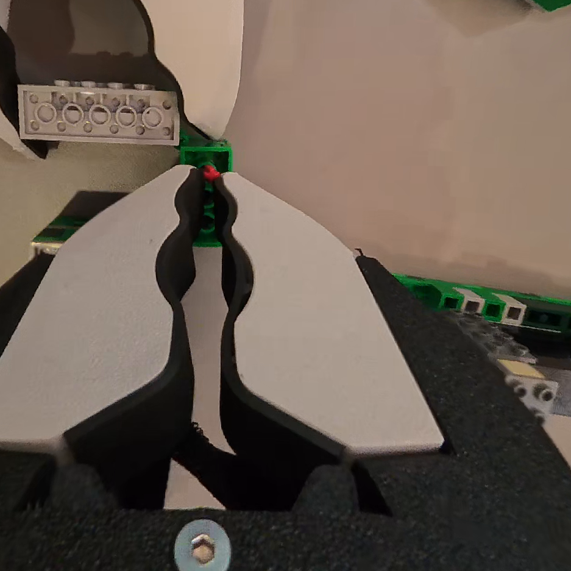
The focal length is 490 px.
Q1. how far apart pixel (444, 23) and pixel (412, 158)
Measure in centimetres. Number only.
A1. 4.8

Q2. Which one is more distant from the lens: pixel (64, 445) or pixel (231, 19)?
A2. pixel (231, 19)

Q3. Which is closer: pixel (215, 361), pixel (389, 52)?
A3. pixel (389, 52)

Q4. Tell me how far into the scene pixel (480, 158) sits, measured from the camera. Measure in centimetres. Number only.
A4. 19.4

Q5. At what distance from the camera does pixel (412, 158) appear? Measure in centimetres. Number only.
A5. 19.0

Q6. Any idea how far pixel (480, 158) is from pixel (389, 52)? Measure in centimetres. Number only.
A6. 5.4

